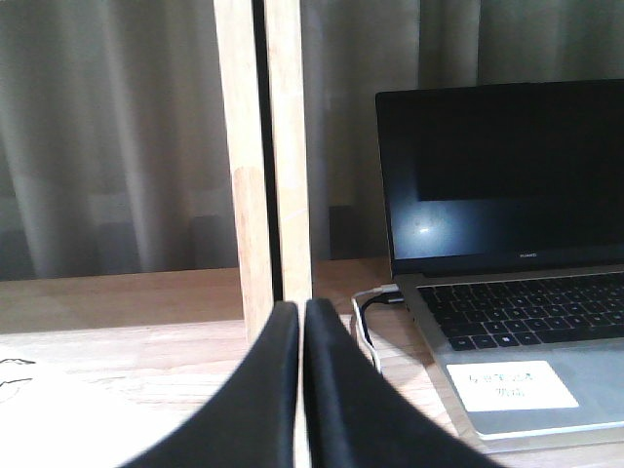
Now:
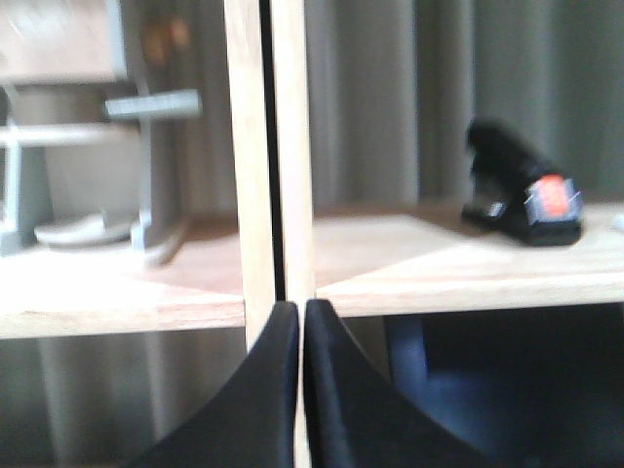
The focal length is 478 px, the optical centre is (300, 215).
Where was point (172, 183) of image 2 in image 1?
out of view
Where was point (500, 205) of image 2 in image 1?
out of view
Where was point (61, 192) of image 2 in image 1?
out of view
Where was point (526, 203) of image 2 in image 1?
out of view
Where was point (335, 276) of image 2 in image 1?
out of view
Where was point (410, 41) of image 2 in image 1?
out of view
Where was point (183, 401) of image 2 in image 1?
[166, 222]
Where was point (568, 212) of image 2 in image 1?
out of view
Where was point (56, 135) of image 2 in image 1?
out of view
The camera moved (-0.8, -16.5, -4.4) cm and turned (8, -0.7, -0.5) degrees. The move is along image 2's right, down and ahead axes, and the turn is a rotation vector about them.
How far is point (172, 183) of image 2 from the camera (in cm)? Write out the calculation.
In image 1: out of view, so can't triangulate
Depth by eye: about 46.9 cm
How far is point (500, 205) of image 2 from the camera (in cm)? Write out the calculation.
In image 1: out of view, so can't triangulate
Depth by eye: about 39.3 cm
